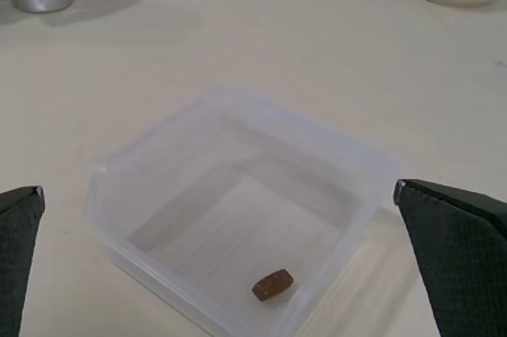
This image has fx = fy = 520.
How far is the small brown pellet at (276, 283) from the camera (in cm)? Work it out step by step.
Actual span ≈ 1.9 cm
Edges: (255, 294), (291, 276)
Apparent span = √((291 − 255)² + (294 − 276)²) = 40 px
Distance from the camera = focal length × actual span / apparent span = 520 × 1.9 / 40 = 24.7 cm
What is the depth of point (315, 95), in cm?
37.1
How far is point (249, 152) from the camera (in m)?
0.32
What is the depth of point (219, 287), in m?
0.24
